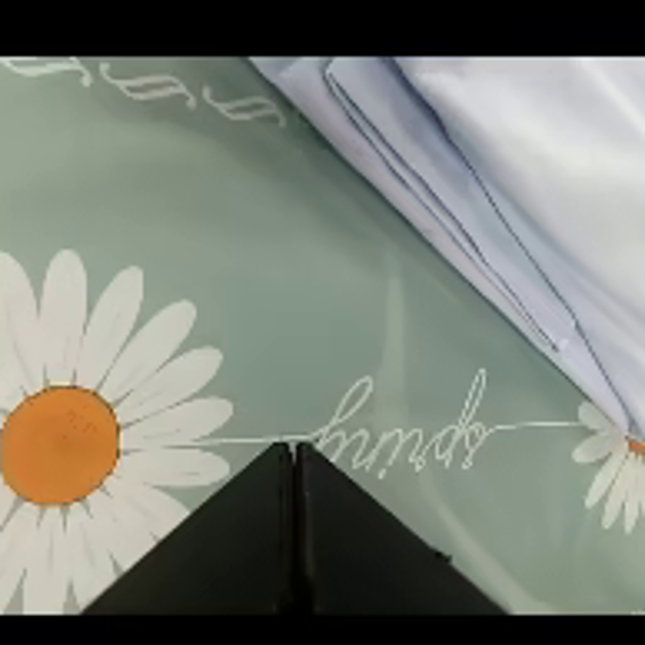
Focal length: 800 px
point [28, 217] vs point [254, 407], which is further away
point [254, 407]

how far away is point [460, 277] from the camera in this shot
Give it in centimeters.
33.4 centimetres

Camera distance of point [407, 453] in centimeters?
32.5 centimetres

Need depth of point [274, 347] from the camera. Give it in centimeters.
28.4 centimetres

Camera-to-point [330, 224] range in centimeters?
29.4 centimetres

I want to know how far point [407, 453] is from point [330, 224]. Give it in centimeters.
10.0 centimetres

